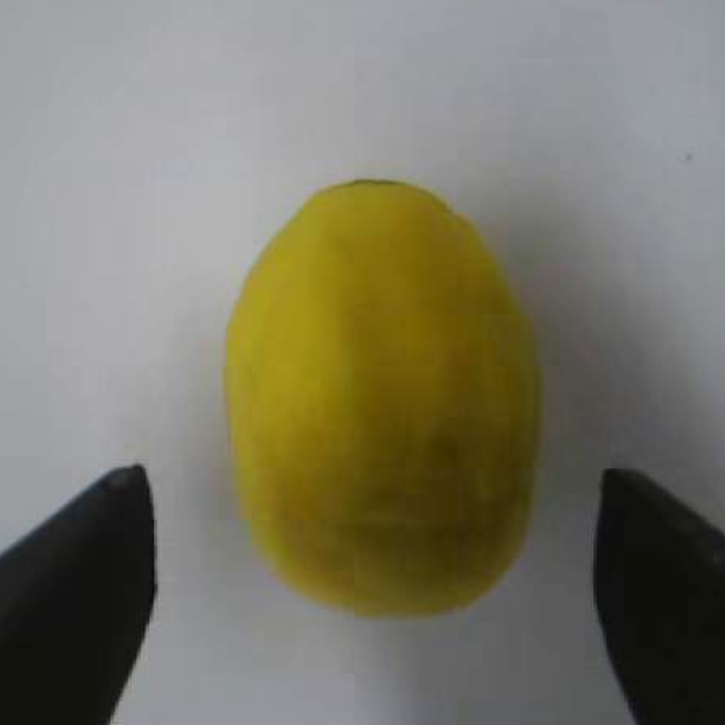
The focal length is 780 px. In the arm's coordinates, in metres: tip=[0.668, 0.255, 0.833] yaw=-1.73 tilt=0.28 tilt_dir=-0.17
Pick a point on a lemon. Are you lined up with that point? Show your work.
Lemon: at (384, 396)
Going straight down, the gripper lands at: (371, 482)
Error right in the picture ≈ 0.000 m
Error up in the picture ≈ 0.023 m
Picture right, in the arm's axes = (cos(yaw), sin(yaw)) = (cos(-1.73), sin(-1.73)) = (-0.159, -0.987)
Picture up, in the arm's axes = (-sin(yaw), cos(yaw)) = (0.987, -0.159)
Move = error right * picture right + error up * picture up = 0.000 * (-0.159, -0.987) + 0.023 * (0.987, -0.159) = (0.023, -0.004) m
Target = tip + move = (0.668, 0.255) + (0.023, -0.004) = (0.691, 0.251) m
Length of the move = sqrt(0.023^2 + (-0.004)^2) = 0.023 m
Lined up (within 0.02 m)? 0.023 >= 0.02, so no
